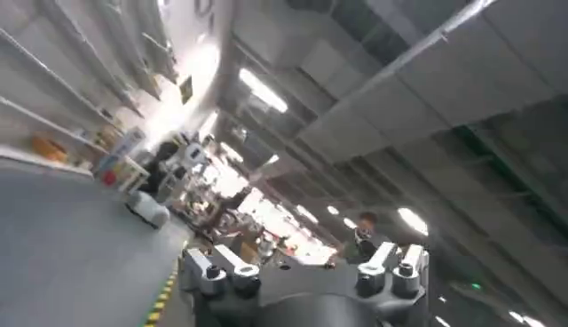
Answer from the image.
### Has pixel (453, 40) got more than 1 m of space between it and the camera? True or false?
true

### Work out how far pixel (485, 50) is from the camera's viewpoint. (in metres) Answer in a sentence.
It's about 2.31 m away.

### Work out how far pixel (478, 17) is from the camera's viewpoint. (in metres) Tell me briefly.
About 2.14 m.

### camera to pixel (476, 58) distance pls
(in metres) Tell me briefly.
Roughly 2.41 m from the viewpoint.

### I want to know how far pixel (306, 92) is from the camera. (in metres) Tell me briefly.
5.36 m, roughly.

